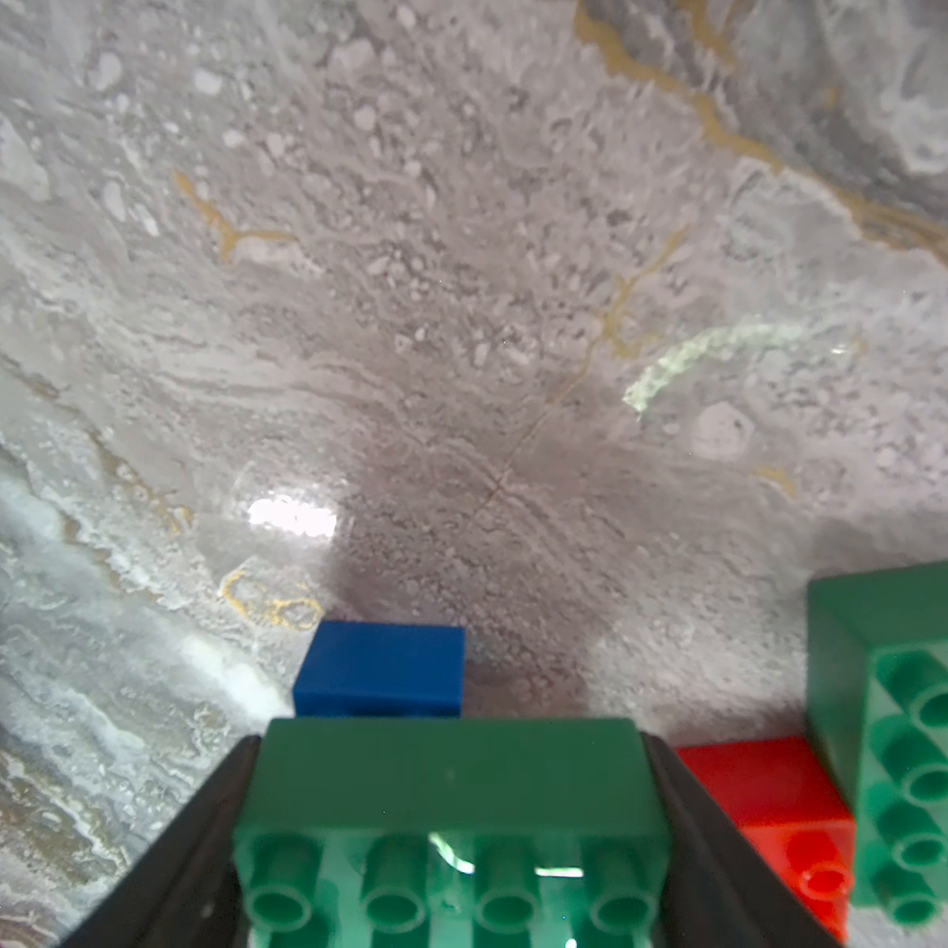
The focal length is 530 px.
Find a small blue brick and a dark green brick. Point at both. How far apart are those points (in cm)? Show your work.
Small blue brick: pixel (378, 667), depth ≈ 10.4 cm
Dark green brick: pixel (449, 792), depth ≈ 8.0 cm
Gap in the image plane ≈ 1.6 cm
Depth gap = 10.4 - 8.0 = 2.4 cm
Total distance = √(gap in the image plane² + depth gap²) = √(1.6² + 2.4²) = 2.9 cm
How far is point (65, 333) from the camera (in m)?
0.096
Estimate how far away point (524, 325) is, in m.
0.090
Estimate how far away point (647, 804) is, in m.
0.078
